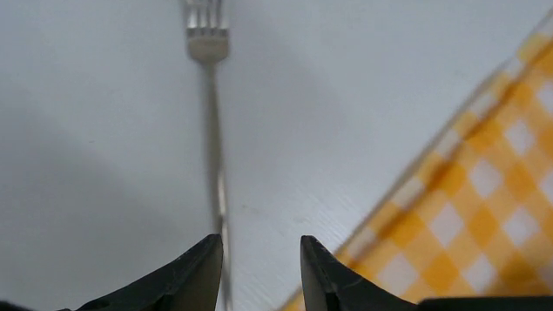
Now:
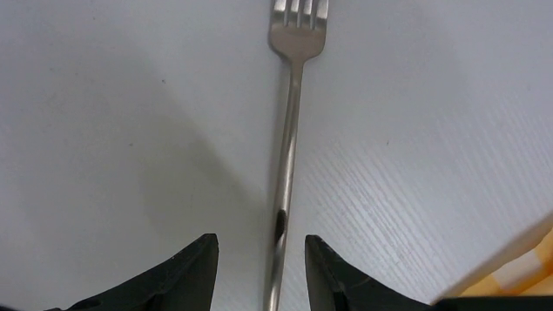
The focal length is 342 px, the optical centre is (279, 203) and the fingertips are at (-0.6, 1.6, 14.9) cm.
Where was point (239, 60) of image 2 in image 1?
[168, 69]
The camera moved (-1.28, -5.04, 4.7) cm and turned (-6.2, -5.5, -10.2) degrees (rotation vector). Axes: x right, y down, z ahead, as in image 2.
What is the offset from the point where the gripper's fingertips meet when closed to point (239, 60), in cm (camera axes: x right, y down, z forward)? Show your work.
Same point in image 1: (168, 69)
Lens distortion: small
Corrected for the turn = (168, 69) rotated by (6.2, 5.5, 10.2) degrees = (228, 13)
Disparity in y = 13 − 60 = -47 px
Pixels from centre = 13 − 203 = -190 px
Depth = (focal length × move down − pixels from centre × move ahead) / disparity = (342 × (-5.04) − (-190) × 4.7) / (-47) = (-1723.68 − (-893)) / (-47) = -830.68 / (-47) = 17.7 cm
Right of the camera = (x − centre x) × depth / focal length = (239 − 279) × 17.7 / 342 = -2.1 cm
Down from the camera = (y − centre y) × depth / focal length = (60 − 203) × 17.7 / 342 = -7.4 cm
From the fingertips = (right, down, depth) − fingertips = (-2.1, -7.4, 17.7) − (-0.6, 1.6, 14.9) = (-1.5, -9.0, 2.8) cm
Between the fingers? no
